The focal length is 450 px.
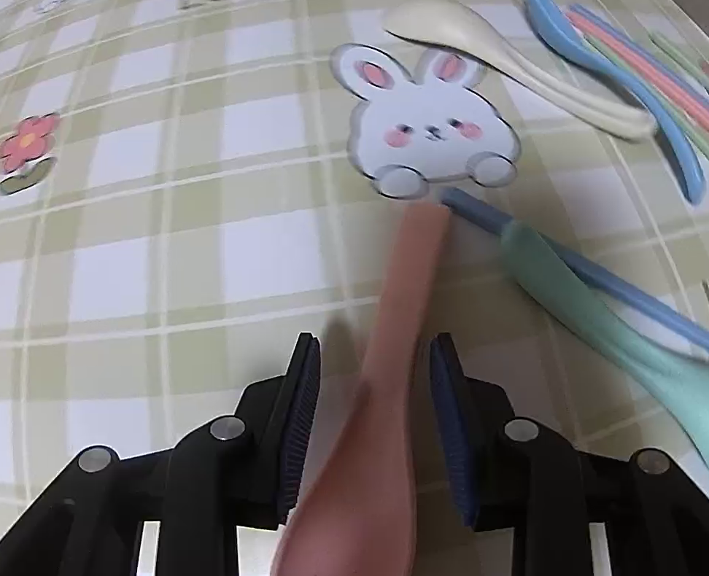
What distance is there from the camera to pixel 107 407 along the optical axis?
0.452 ft

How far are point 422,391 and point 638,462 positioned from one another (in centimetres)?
7.8

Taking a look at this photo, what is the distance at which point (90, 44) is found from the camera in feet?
0.700

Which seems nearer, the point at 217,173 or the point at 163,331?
the point at 163,331

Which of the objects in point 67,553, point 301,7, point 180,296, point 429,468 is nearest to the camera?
point 67,553

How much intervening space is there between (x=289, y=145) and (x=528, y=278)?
107 millimetres

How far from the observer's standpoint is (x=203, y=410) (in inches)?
5.43

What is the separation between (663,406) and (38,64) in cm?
37.7

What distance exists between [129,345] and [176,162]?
3.12 inches

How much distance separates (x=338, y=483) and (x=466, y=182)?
4.66 inches

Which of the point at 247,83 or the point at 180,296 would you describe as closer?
the point at 180,296

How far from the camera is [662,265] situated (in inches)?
5.96

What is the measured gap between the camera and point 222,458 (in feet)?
0.253

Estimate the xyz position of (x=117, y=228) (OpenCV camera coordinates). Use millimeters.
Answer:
(-97, -22, 164)

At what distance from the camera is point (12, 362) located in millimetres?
143

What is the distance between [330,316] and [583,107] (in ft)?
0.486

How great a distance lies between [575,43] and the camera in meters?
0.182

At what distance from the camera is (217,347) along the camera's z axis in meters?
0.146

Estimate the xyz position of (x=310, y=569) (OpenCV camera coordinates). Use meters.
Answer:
(-0.012, 0.077, 0.104)

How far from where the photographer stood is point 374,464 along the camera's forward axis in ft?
0.379

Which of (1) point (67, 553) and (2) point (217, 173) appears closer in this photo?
(1) point (67, 553)

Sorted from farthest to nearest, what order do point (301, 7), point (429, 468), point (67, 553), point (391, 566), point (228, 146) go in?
point (301, 7), point (228, 146), point (429, 468), point (391, 566), point (67, 553)

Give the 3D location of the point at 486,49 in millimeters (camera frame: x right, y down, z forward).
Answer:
(62, -111, 184)
